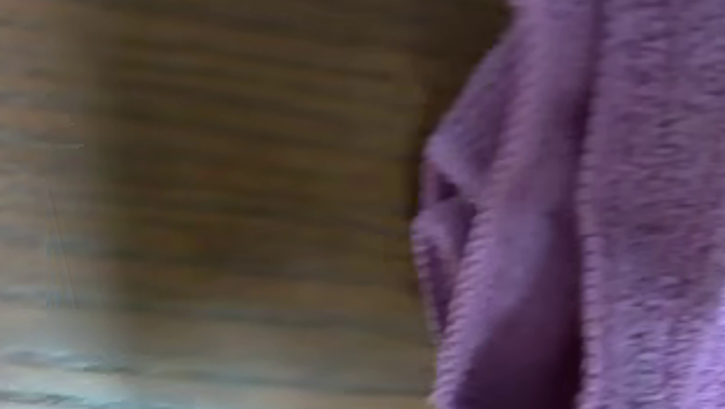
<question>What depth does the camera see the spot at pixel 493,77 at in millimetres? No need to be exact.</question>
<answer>approx. 137 millimeters</answer>
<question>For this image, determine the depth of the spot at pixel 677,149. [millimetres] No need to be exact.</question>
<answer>approx. 116 millimeters</answer>
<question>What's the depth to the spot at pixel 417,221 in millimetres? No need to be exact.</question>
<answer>approx. 152 millimeters</answer>
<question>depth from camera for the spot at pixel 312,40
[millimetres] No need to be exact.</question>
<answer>approx. 158 millimeters</answer>
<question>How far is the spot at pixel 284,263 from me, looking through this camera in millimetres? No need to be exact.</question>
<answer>approx. 158 millimeters</answer>
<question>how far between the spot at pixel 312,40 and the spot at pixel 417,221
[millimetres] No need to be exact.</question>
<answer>approx. 41 millimeters</answer>
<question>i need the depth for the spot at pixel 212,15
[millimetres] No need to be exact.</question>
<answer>approx. 155 millimeters</answer>
